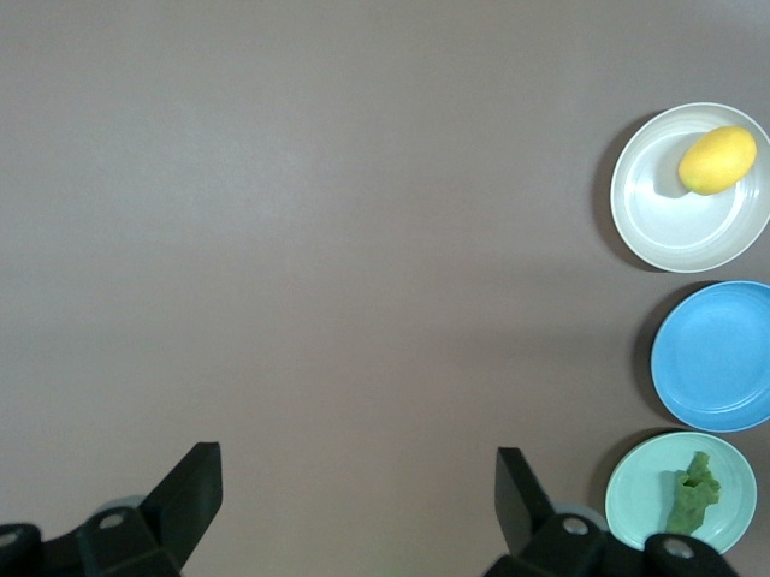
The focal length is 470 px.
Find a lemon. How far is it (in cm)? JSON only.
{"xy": [717, 159], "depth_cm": 50.3}
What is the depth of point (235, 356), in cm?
61.3
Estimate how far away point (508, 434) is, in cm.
62.6
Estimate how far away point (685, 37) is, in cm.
54.3
